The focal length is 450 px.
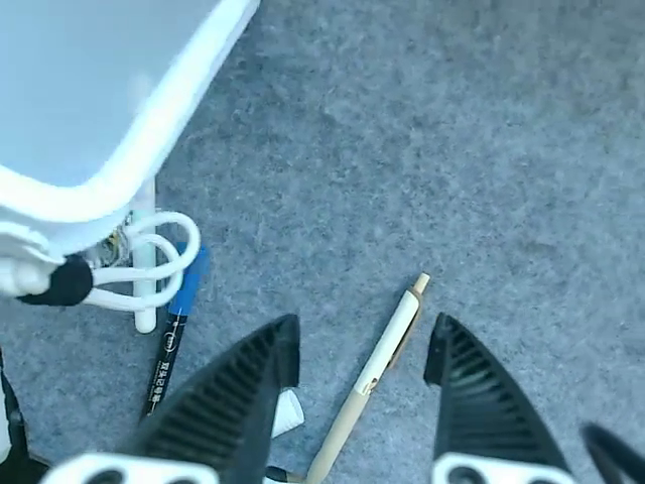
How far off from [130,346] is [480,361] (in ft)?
0.73

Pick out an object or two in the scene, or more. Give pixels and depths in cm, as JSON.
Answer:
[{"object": "slim beige plastic pen", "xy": [377, 365], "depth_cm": 25.8}]

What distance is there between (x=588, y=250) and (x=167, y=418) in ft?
0.84

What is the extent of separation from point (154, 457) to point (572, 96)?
27.7 centimetres

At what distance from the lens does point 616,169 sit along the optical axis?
0.27 meters

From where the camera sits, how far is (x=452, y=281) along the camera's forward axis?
26.5 centimetres

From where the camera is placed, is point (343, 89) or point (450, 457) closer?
point (450, 457)

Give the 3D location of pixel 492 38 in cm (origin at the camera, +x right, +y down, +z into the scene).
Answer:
(9.0, -11.6, 26.0)

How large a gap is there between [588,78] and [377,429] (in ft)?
0.78

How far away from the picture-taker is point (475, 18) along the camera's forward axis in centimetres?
25.9

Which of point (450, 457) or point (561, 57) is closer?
point (450, 457)

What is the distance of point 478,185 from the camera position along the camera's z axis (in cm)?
26.3

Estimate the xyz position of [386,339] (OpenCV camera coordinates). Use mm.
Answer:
(30, 55, 258)

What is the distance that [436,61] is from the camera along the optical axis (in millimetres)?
260

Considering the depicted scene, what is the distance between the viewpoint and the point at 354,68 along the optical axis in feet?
0.85

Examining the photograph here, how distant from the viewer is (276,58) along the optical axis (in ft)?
0.85

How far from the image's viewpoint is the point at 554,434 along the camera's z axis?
0.891 feet
